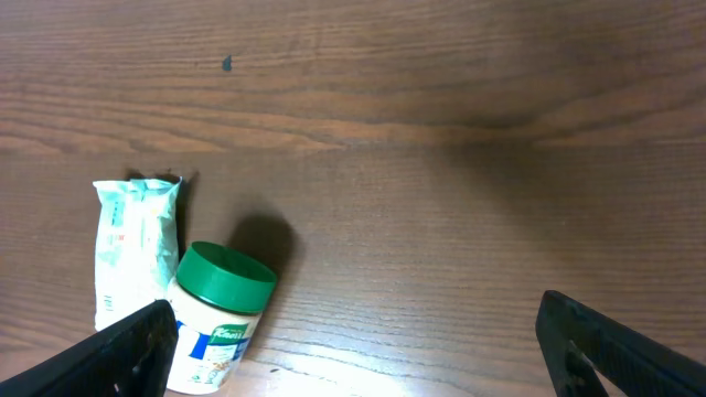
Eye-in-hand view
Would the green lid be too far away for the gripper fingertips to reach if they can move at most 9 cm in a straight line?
Yes.
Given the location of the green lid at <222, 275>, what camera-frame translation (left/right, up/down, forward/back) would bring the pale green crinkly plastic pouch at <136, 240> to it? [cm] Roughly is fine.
Right by 9 cm, then down by 1 cm, then back by 6 cm.
